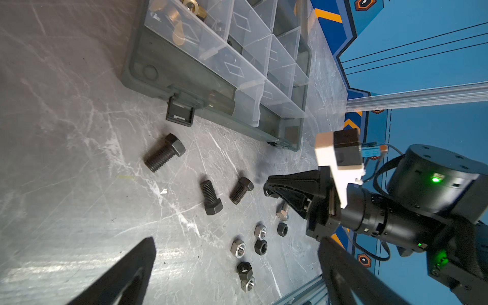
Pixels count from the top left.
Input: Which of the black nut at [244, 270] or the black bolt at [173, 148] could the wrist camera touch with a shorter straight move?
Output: the black bolt
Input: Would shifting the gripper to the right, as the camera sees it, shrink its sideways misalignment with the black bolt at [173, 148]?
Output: no
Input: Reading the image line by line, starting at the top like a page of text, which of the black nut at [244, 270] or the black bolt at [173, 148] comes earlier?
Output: the black bolt
